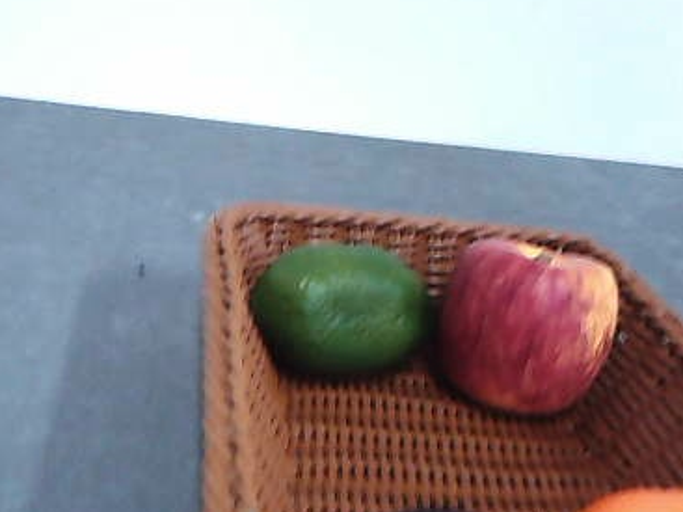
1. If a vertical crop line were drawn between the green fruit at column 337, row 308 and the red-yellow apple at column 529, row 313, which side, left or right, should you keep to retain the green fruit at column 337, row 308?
left
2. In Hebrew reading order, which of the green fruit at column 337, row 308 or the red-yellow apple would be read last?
the green fruit
